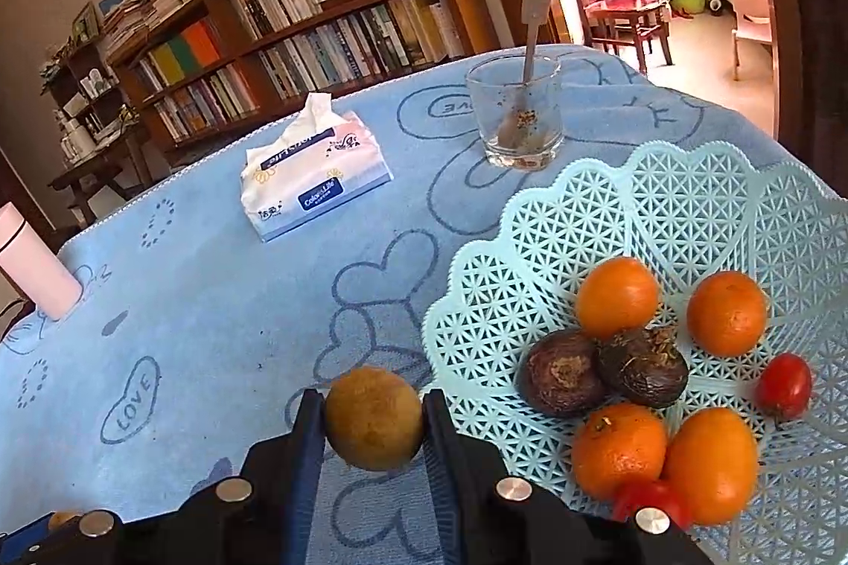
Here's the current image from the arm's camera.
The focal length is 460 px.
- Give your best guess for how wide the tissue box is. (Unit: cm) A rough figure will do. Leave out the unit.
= 12
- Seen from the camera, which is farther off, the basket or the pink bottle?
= pink bottle
